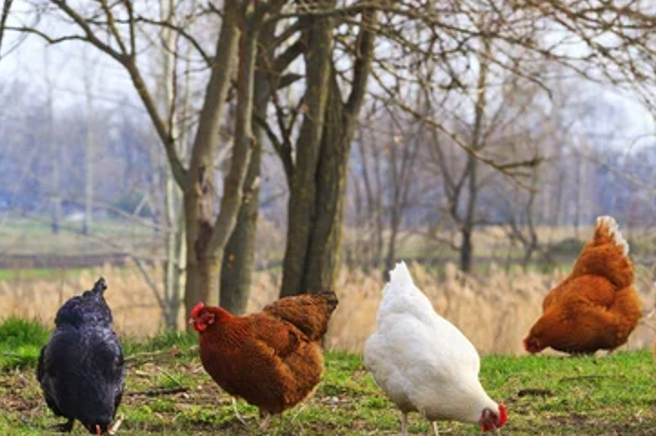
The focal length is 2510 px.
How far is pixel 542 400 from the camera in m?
18.2

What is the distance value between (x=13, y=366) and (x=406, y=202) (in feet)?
135

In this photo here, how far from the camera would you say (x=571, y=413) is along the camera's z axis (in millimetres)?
17416

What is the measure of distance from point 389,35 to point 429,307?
380 inches

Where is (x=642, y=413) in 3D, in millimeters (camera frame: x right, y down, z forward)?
(2141, 1330, 17074)

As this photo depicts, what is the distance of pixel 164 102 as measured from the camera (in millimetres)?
54046

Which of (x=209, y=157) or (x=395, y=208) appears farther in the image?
(x=395, y=208)

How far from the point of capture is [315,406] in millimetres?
18065

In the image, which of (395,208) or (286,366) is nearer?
(286,366)

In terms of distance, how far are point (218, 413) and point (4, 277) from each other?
42.7 m

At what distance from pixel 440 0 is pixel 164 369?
5.79 meters

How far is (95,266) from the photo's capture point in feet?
218

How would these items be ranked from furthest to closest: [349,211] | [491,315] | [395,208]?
1. [349,211]
2. [395,208]
3. [491,315]

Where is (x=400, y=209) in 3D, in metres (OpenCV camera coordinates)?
(1.74, -0.20, 60.07)

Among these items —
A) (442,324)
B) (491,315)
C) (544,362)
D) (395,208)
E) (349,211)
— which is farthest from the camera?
(349,211)

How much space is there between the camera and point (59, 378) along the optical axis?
14.7 m

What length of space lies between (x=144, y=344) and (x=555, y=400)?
548 cm

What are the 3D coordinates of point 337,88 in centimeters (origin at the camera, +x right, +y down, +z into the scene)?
(11, -158, 3044)

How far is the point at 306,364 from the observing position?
633 inches

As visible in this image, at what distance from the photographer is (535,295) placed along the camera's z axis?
3800 cm

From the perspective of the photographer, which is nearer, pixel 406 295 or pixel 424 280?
pixel 406 295

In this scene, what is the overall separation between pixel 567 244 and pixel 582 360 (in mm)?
50700

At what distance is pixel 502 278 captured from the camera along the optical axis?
4225cm
